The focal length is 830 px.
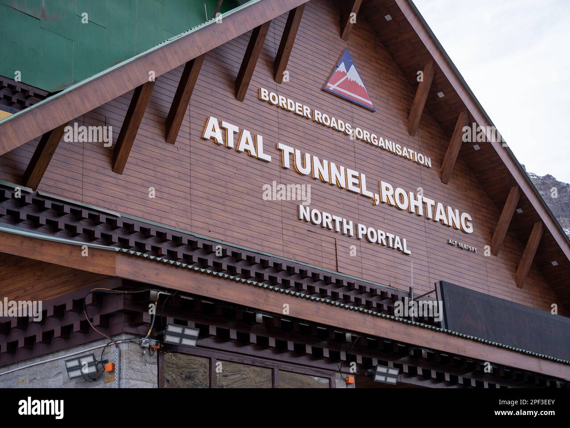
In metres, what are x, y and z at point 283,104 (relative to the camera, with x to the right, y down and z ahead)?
(-0.05, -2.91, 21.86)

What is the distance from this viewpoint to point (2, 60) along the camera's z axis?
18434 millimetres

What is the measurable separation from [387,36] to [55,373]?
618 inches

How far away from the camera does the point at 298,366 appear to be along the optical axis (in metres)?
16.0

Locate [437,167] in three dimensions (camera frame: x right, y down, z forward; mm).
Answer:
(4812, -1456, 25960)

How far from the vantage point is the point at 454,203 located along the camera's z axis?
1022 inches

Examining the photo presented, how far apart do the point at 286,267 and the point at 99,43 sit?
743 centimetres

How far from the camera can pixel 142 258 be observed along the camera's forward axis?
1315 centimetres

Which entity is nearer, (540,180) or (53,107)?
(53,107)

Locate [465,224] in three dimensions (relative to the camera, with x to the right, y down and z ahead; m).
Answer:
(5.67, 0.33, 25.94)

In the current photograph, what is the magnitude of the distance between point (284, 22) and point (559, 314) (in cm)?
1397

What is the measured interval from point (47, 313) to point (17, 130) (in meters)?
3.22

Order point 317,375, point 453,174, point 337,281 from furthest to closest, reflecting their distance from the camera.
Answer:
point 453,174 → point 337,281 → point 317,375

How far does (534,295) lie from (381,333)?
12.5 metres

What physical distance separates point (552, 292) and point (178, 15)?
15421 millimetres

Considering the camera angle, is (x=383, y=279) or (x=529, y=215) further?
(x=529, y=215)

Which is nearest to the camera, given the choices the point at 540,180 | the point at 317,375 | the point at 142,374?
the point at 142,374

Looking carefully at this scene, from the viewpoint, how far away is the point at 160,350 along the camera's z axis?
1369 centimetres

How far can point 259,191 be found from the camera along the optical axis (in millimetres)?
20282

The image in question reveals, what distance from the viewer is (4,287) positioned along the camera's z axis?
15.5m

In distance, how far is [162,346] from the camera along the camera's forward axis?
13723 millimetres

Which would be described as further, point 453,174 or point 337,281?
point 453,174

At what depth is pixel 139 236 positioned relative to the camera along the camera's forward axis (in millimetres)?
17209
